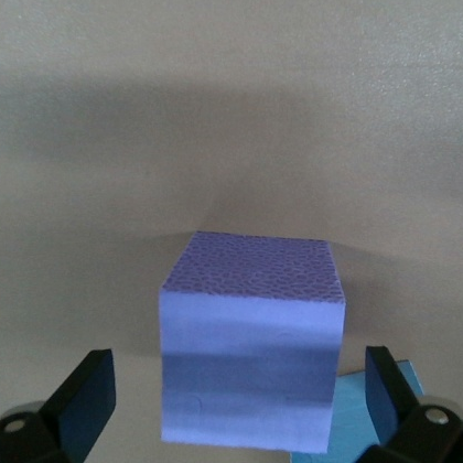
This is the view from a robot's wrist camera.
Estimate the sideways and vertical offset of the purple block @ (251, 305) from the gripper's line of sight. Move 5mm right and 30mm up.
